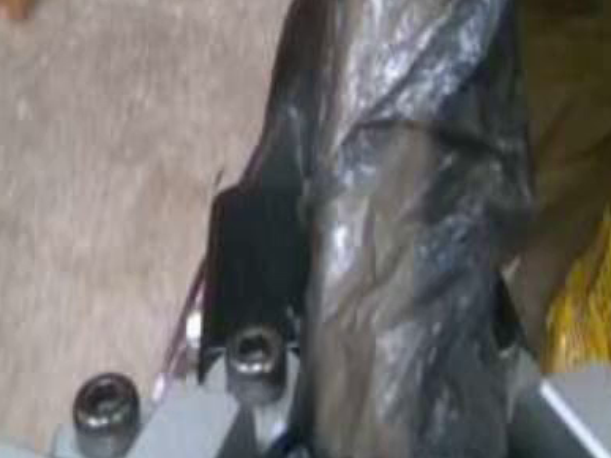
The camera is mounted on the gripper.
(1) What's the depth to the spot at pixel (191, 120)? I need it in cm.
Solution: 69.2
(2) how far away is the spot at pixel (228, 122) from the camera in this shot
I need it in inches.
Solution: 27.5
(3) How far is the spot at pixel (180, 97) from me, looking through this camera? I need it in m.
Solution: 0.708
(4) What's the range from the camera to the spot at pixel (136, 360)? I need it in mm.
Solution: 561
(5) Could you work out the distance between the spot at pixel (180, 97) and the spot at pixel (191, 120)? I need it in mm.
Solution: 27
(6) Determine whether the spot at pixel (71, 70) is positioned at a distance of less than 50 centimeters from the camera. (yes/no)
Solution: No.
